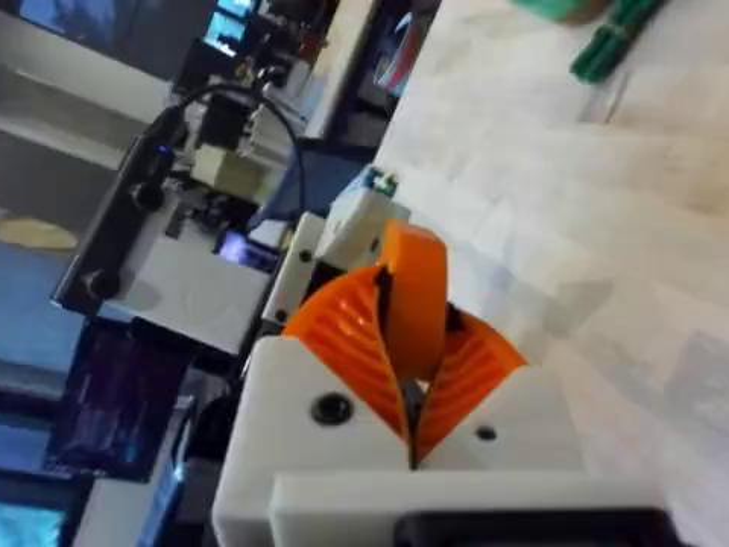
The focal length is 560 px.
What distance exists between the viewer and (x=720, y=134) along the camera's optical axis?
0.310 metres

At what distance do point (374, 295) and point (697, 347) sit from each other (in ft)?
0.663

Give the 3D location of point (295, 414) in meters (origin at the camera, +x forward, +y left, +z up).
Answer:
(0.142, 0.017, -0.035)

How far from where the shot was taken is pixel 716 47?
33.3 centimetres

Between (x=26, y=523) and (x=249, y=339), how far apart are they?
303.3 centimetres

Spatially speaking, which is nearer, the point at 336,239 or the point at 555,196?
the point at 336,239

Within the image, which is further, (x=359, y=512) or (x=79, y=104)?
(x=79, y=104)

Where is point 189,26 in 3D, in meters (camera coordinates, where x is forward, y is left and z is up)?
(6.236, 1.927, 2.731)

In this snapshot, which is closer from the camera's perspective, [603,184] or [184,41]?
[603,184]

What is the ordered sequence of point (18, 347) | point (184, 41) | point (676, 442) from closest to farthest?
point (676, 442), point (18, 347), point (184, 41)

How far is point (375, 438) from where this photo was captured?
0.445 ft

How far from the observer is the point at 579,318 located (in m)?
0.371

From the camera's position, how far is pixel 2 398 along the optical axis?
2.871 meters

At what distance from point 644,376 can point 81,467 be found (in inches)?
87.35

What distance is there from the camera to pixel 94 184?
19.989 ft

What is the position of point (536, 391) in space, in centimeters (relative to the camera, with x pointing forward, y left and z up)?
(15.8, -5.0, -3.4)

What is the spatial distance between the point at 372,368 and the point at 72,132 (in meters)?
7.253

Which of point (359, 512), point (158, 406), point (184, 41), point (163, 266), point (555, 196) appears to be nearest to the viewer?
point (359, 512)

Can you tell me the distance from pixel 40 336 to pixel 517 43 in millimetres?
3149

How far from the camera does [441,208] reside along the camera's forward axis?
645mm

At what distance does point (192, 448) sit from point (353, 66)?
2.022 meters

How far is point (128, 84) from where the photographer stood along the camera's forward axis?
6416mm

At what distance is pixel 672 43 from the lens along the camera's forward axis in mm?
372
